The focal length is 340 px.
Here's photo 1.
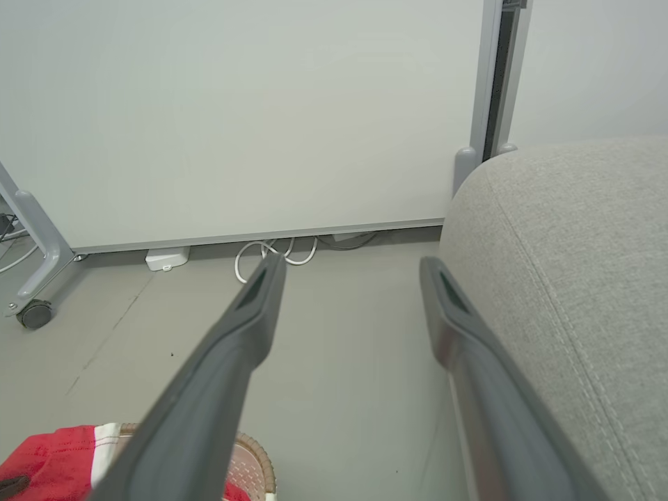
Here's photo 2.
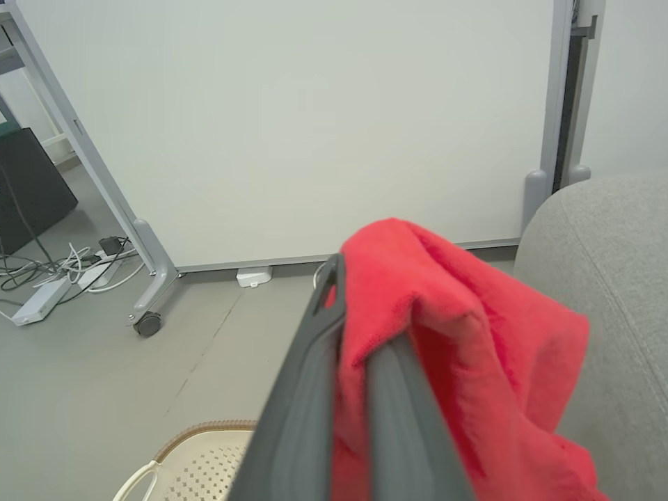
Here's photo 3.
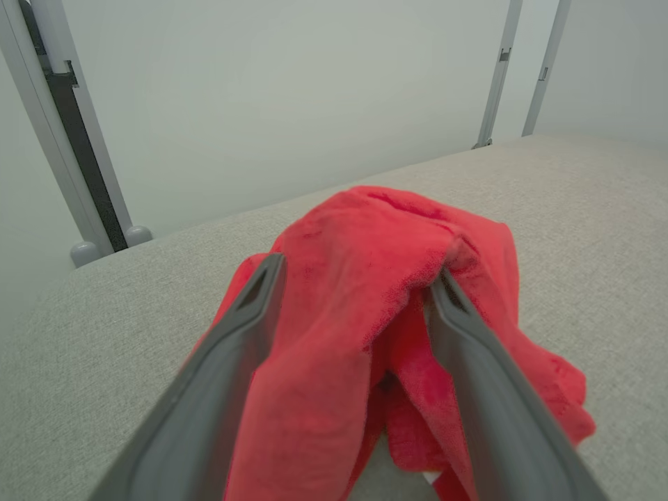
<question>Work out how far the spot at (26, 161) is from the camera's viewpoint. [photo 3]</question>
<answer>47.0cm</answer>
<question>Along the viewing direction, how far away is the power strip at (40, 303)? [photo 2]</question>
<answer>112.5cm</answer>
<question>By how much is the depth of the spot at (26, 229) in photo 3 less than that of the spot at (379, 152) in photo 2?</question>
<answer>19.0cm</answer>
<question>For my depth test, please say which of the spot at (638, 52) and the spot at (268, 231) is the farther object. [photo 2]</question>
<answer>the spot at (268, 231)</answer>
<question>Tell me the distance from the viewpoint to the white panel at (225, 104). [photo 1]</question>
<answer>62.7cm</answer>
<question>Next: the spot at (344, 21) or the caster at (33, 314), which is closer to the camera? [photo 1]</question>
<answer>the spot at (344, 21)</answer>
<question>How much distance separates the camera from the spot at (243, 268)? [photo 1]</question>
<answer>82.7cm</answer>
